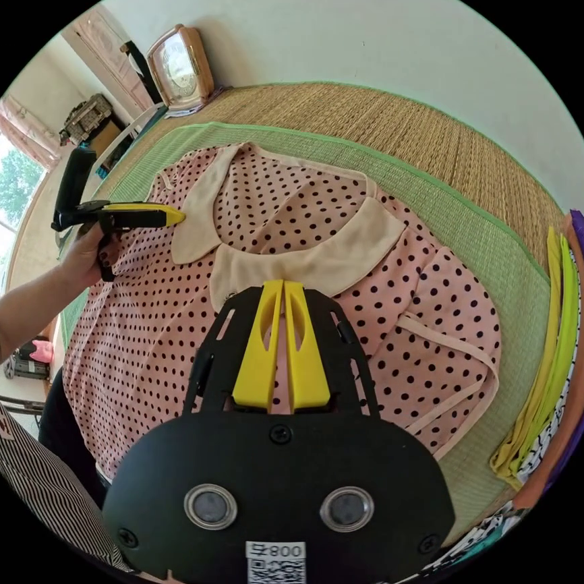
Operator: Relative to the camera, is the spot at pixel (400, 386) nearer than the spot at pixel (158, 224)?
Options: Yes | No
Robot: Yes
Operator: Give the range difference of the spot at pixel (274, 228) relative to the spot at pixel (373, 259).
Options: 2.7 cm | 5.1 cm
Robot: 2.7 cm
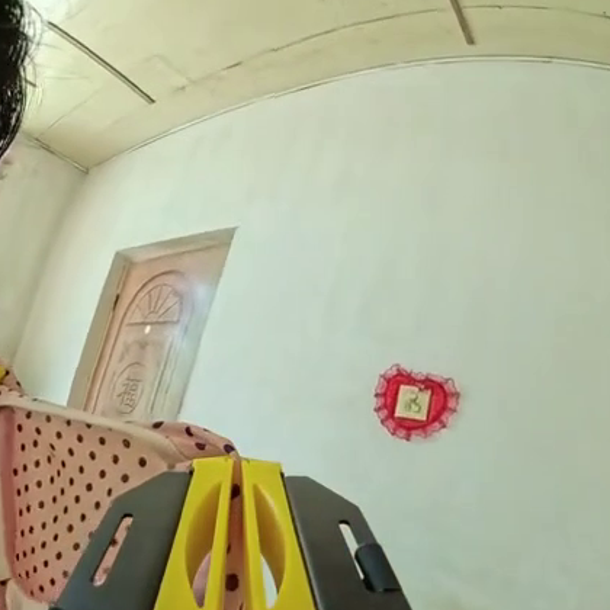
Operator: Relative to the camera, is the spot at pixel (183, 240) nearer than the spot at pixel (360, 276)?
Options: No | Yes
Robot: No
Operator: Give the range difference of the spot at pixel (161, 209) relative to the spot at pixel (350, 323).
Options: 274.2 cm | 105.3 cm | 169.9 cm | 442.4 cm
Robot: 105.3 cm
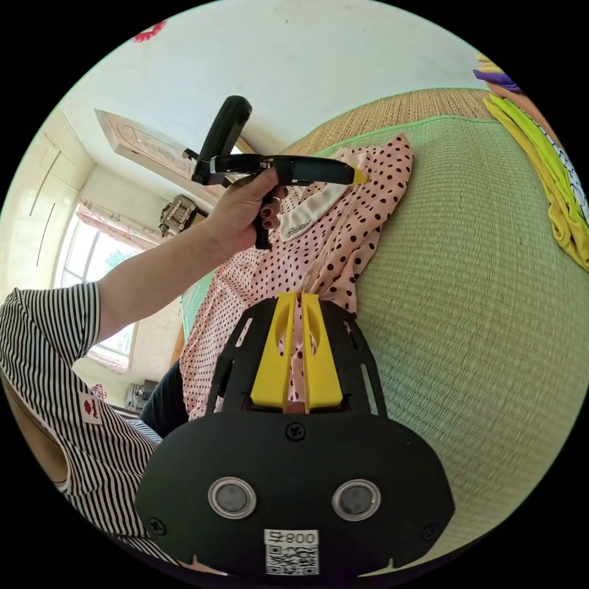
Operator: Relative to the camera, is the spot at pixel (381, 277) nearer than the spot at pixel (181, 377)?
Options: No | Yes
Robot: Yes
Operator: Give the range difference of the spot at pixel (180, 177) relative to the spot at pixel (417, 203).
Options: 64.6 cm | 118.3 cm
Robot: 118.3 cm
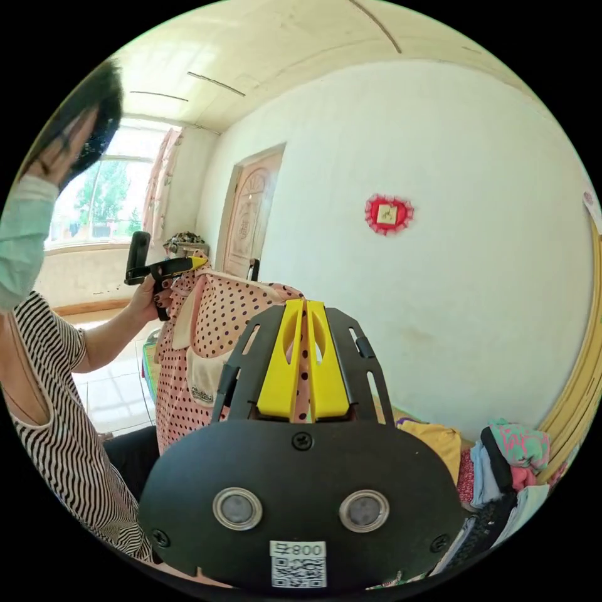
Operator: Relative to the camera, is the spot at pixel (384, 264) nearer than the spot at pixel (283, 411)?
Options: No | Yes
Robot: No
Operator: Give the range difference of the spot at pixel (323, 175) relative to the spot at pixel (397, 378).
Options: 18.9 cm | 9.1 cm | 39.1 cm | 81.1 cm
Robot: 18.9 cm
